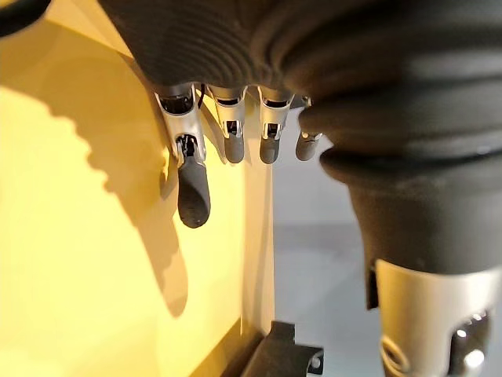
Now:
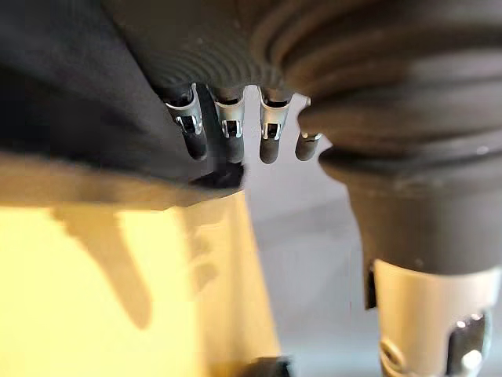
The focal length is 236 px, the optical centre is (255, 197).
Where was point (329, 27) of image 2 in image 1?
on the gripper
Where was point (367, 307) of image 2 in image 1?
on the gripper
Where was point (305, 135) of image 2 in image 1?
on the gripper
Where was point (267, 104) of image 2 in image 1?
on the gripper
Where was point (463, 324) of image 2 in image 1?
moved
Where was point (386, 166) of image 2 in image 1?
on the gripper
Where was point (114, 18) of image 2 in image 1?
on the gripper
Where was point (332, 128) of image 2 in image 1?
on the gripper
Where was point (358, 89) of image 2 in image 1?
on the gripper
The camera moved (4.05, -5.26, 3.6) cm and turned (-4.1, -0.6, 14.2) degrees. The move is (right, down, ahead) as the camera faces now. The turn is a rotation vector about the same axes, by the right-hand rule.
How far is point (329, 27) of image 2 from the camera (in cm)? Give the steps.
Match in image 1: it moves with the camera, so can't triangulate
Depth ≈ 5.0 cm
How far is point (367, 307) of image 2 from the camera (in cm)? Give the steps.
Match in image 1: it moves with the camera, so can't triangulate
Depth ≈ 7.9 cm
